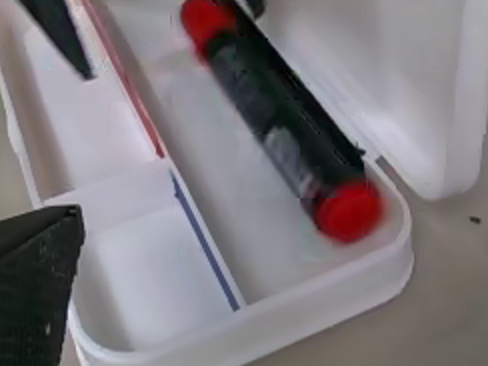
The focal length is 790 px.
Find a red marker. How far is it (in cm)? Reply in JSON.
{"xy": [321, 165], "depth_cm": 20.5}
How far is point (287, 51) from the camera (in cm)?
26.2
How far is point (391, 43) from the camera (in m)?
0.191
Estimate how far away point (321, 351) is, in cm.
18.4
